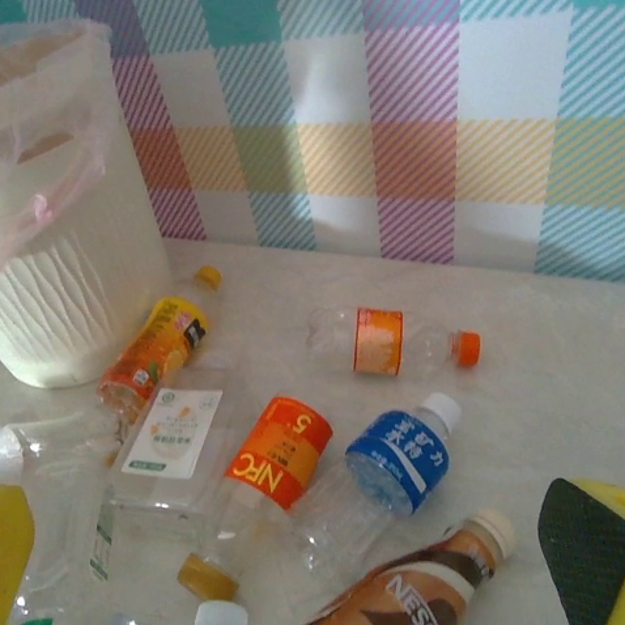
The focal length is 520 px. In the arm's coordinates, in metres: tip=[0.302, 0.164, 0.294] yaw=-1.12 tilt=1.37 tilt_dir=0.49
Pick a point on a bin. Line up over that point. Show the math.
Bin: at (37, 289)
Where the gripper would land: below the picture
Error right in the picture: about -0.252 m
Error up in the picture: about 0.331 m
Picture right, in the arm's axes = (cos(yaw), sin(yaw)) = (cos(-1.12), sin(-1.12)) = (0.436, -0.900)
Picture up, in the arm's axes = (-sin(yaw), cos(yaw)) = (0.900, 0.436)
Move = error right * picture right + error up * picture up = -0.252 * (0.436, -0.900) + 0.331 * (0.900, 0.436) = (0.188, 0.371) m
Target = tip + move = (0.302, 0.164) + (0.188, 0.371) = (0.490, 0.535) m
Distance to move = sqrt(0.188^2 + 0.371^2) = 0.416 m
Already lined up (within 0.02 m)? 0.416 >= 0.02, so no
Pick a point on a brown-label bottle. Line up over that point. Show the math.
Brown-label bottle: at (421, 590)
Where the gripper would land: below the picture
Error right in the picture: about 0.039 m
Error up in the picture: about 0.081 m
Picture right, in the arm's axes = (cos(yaw), sin(yaw)) = (cos(-1.12), sin(-1.12)) = (0.436, -0.900)
Picture up, in the arm's axes = (-sin(yaw), cos(yaw)) = (0.900, 0.436)
Move = error right * picture right + error up * picture up = 0.039 * (0.436, -0.900) + 0.081 * (0.900, 0.436) = (0.090, 0.000) m
Target = tip + move = (0.302, 0.164) + (0.090, 0.000) = (0.392, 0.164) m
Distance to move = sqrt(0.090^2 + 0.000^2) = 0.090 m
Already lined up (within 0.02 m)? 0.090 >= 0.02, so no
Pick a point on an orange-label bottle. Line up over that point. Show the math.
Orange-label bottle: at (281, 455)
Where the gripper would land: below the picture
Error right in the picture: about -0.039 m
Error up in the picture: about 0.180 m
Picture right, in the arm's axes = (cos(yaw), sin(yaw)) = (cos(-1.12), sin(-1.12)) = (0.436, -0.900)
Picture up, in the arm's axes = (-sin(yaw), cos(yaw)) = (0.900, 0.436)
Move = error right * picture right + error up * picture up = -0.039 * (0.436, -0.900) + 0.180 * (0.900, 0.436) = (0.145, 0.114) m
Target = tip + move = (0.302, 0.164) + (0.145, 0.114) = (0.447, 0.278) m
Distance to move = sqrt(0.145^2 + 0.114^2) = 0.184 m
Already lined up (within 0.02 m)? 0.184 >= 0.02, so no
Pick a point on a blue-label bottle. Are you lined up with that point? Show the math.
Blue-label bottle: at (395, 458)
Where the gripper would land: below the picture
Error right in the picture: about 0.039 m
Error up in the picture: about 0.164 m
Picture right, in the arm's axes = (cos(yaw), sin(yaw)) = (cos(-1.12), sin(-1.12)) = (0.436, -0.900)
Picture up, in the arm's axes = (-sin(yaw), cos(yaw)) = (0.900, 0.436)
Move = error right * picture right + error up * picture up = 0.039 * (0.436, -0.900) + 0.164 * (0.900, 0.436) = (0.165, 0.036) m
Target = tip + move = (0.302, 0.164) + (0.165, 0.036) = (0.467, 0.200) m
Distance to move = sqrt(0.165^2 + 0.036^2) = 0.169 m
Lined up (within 0.02 m)? 0.169 >= 0.02, so no
